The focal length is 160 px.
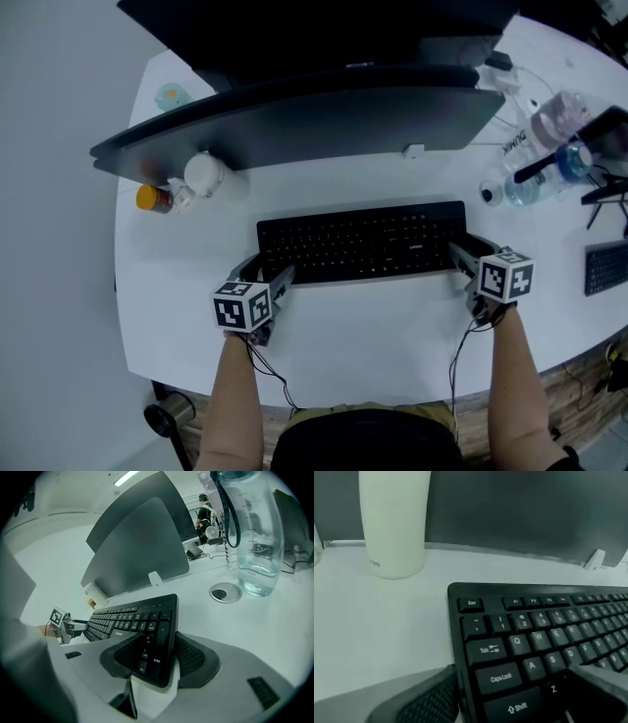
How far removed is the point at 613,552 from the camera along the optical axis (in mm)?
312

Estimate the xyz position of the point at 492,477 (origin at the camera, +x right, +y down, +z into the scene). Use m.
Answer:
(0.023, -0.167, 0.190)

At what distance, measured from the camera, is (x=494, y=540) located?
263mm

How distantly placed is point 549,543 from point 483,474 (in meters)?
0.179

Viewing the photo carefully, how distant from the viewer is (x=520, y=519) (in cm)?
23.8

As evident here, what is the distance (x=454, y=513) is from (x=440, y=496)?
0.102ft

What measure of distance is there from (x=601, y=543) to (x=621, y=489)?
0.445ft

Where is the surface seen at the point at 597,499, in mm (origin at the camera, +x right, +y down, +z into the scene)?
(231, -191, 210)

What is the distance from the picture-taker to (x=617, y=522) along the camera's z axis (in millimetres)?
245

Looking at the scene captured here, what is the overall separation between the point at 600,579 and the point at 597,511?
15.9 centimetres

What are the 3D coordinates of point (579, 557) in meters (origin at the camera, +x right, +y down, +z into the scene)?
(0.253, -0.096, 0.310)

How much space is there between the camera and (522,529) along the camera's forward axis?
251 millimetres

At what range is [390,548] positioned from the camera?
178 mm

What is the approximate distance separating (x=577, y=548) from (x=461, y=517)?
0.258m

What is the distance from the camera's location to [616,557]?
0.328m

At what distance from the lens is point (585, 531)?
0.852ft

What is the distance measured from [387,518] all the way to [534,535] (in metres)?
0.232

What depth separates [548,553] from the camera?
29.3cm
